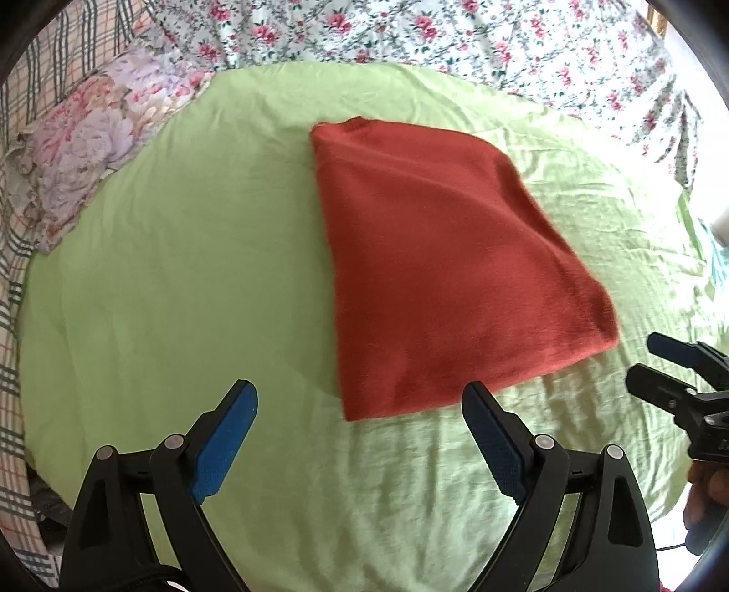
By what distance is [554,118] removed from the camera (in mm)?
336

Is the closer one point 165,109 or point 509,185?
point 509,185

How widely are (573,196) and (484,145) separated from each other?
0.166 meters

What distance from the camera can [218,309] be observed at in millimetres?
206

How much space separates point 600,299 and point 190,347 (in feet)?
1.143

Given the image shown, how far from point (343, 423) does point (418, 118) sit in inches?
14.92

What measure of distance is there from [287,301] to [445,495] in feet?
0.600

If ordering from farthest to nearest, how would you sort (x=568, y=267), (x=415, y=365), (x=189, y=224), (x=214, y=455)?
1. (x=189, y=224)
2. (x=568, y=267)
3. (x=415, y=365)
4. (x=214, y=455)

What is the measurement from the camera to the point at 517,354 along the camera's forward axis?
170 mm

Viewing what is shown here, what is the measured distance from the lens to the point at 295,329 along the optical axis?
0.202 metres

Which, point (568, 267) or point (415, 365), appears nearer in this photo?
point (415, 365)

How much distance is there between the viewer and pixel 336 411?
17.7 centimetres

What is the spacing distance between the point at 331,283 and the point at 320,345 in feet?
0.168

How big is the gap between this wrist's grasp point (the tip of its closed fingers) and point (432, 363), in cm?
5.8

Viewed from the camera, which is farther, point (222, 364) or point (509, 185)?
point (509, 185)

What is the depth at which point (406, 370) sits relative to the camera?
16.6cm

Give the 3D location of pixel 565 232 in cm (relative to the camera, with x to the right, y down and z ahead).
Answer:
(25.1, -8.9, 26.7)

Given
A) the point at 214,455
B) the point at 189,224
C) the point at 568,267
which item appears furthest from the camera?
the point at 189,224

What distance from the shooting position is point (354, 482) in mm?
156

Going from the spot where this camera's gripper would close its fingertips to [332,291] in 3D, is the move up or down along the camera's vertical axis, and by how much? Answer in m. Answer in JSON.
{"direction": "up", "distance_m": 0.046}

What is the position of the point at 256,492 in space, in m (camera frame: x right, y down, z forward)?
(-0.068, 0.124, 0.148)

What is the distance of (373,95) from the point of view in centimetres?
33.5

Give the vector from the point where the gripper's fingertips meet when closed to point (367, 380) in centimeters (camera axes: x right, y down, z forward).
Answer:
(0.5, 0.9, 3.1)

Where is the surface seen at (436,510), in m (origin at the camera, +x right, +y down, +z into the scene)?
(0.051, 0.137, 0.147)

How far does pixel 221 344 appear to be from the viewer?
0.193 meters

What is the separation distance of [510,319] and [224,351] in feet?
0.684

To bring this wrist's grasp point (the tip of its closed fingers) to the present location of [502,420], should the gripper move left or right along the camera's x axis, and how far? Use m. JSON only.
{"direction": "right", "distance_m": 0.049}
